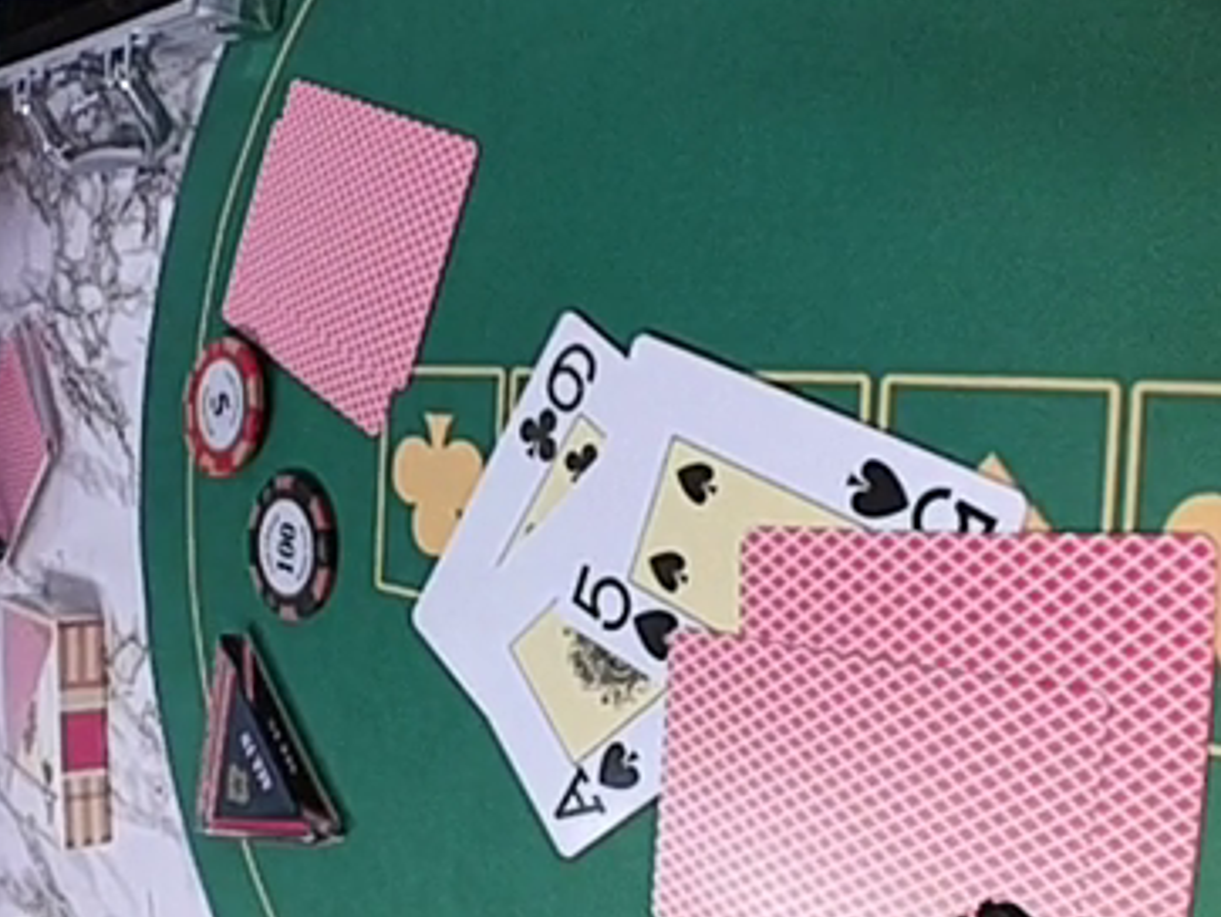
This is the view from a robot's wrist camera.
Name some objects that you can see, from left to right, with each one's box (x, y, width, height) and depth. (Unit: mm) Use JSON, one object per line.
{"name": "playing card box", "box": [0, 597, 115, 253], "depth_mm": 402}
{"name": "red playing card", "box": [0, 603, 54, 156], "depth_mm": 420}
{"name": "red poker chip", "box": [186, 337, 80, 142], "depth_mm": 335}
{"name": "black triangular object", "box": [202, 637, 142, 206], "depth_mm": 312}
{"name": "red playing card", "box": [226, 81, 253, 354], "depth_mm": 303}
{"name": "black poker chip", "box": [250, 469, 91, 155], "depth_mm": 313}
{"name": "white playing card", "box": [492, 337, 533, 347], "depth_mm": 220}

